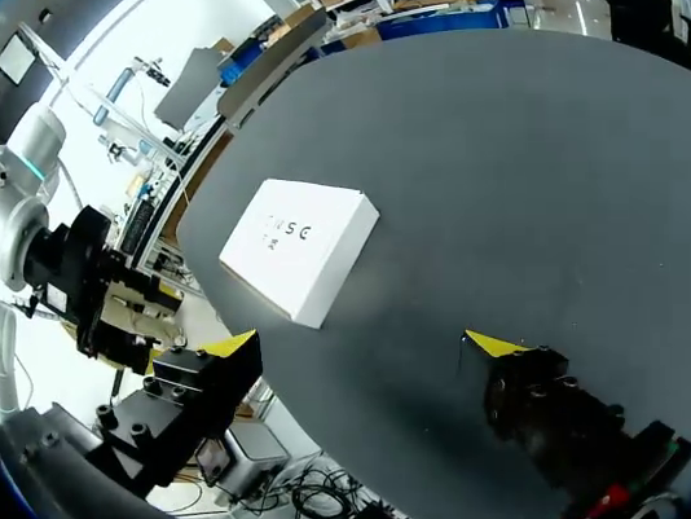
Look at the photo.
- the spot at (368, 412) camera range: 204 mm
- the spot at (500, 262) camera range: 195 mm
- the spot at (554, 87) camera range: 213 mm
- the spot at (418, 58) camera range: 394 mm
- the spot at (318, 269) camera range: 249 mm
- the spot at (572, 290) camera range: 151 mm
